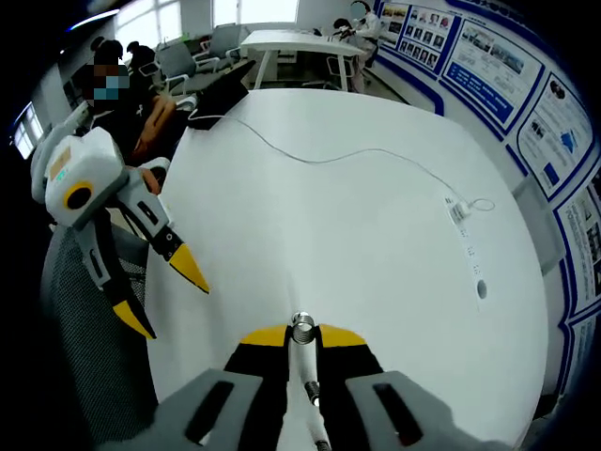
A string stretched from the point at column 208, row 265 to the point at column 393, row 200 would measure 325 mm.
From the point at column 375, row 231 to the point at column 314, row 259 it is 110 mm.
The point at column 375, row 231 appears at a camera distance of 300 mm.
